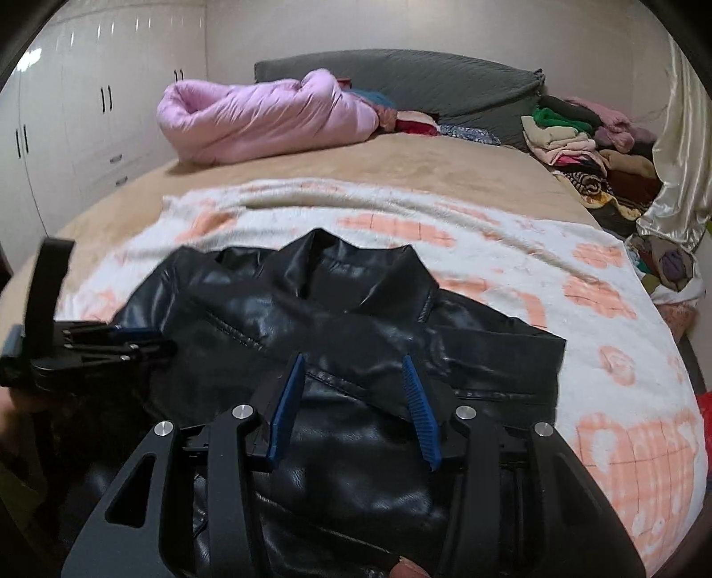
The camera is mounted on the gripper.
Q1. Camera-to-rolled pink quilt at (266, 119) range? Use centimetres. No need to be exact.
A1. 77 centimetres

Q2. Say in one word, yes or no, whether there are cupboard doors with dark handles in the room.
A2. Yes

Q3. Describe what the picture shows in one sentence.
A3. Black gripper jaws with blue pads reach toward a shiny black jacket spread on a white and orange blanket on a bed, with a bundled pink duvet, a grey headboard and a pile of folded clothes behind it.

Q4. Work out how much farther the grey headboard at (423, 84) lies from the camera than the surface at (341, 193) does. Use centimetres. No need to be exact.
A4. 91 centimetres

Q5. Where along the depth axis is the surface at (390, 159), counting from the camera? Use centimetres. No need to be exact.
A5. 80 centimetres

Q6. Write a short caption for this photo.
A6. A black leather-look jacket lies on a bed in front of a gripper's jaws.

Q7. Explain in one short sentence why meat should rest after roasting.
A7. Resting lets the juices settle back through the meat, so it stays moist when carved.

